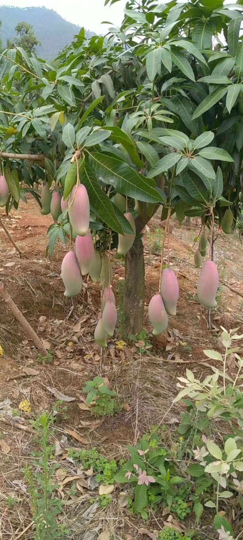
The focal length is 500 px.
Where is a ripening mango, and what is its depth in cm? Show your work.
Position in the image: (79, 210)
Edge pixels: (77, 184), (80, 235)
Span in pixels = sqrt((80 - 77)^2 + (235 - 184)^2) = 51 px
Real span: about 12.7 cm
Depth = focal length * real span / span in pixels = 500 * 12.7 / 51 = 124.5 cm
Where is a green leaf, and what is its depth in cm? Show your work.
Position in the image: (124, 178)
Edge pixels: (89, 156), (163, 201)
Span in pixels = sqrt((163 - 89)^2 + (201 - 156)^2) = 87 px
Real span: about 23.0 cm
Depth = focal length * real span / span in pixels = 500 * 23.0 / 87 = 132.2 cm
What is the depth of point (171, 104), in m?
1.54
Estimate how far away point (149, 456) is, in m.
1.96
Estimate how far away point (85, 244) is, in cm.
140.2
